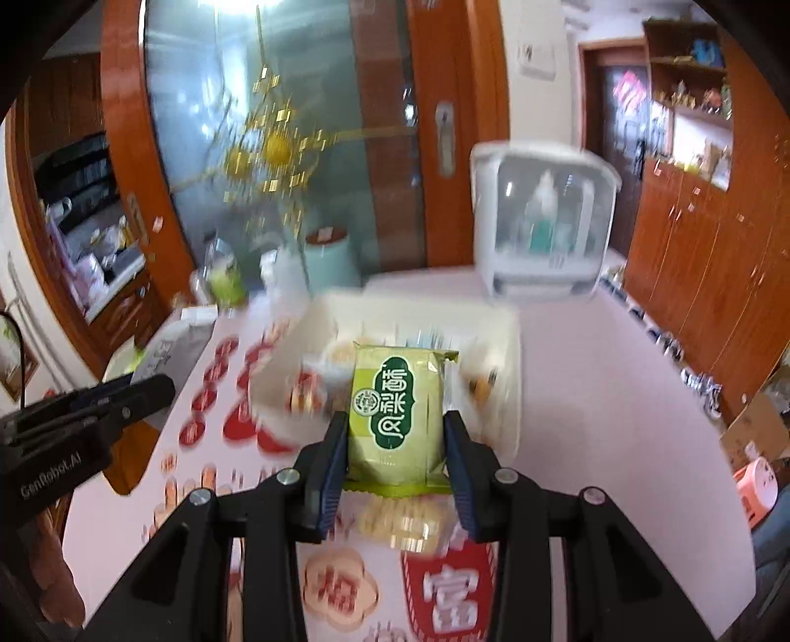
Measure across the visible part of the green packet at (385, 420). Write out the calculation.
Physical span ≈ 3.5 cm
Edge pixels: (349, 419), (442, 424)
Span in pixels = √((442 − 349)² + (424 − 419)²) = 93 px
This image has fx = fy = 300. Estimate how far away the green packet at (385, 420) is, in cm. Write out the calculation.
Depth = focal length × physical span ÷ span in pixels = 300 × 3.5 ÷ 93 = 11.3 cm
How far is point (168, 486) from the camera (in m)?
0.31
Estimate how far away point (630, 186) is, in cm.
183.0
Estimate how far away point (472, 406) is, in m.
0.31
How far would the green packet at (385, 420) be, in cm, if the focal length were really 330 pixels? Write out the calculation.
Depth = focal length × physical span ÷ span in pixels = 330 × 3.5 ÷ 93 = 12.4 cm
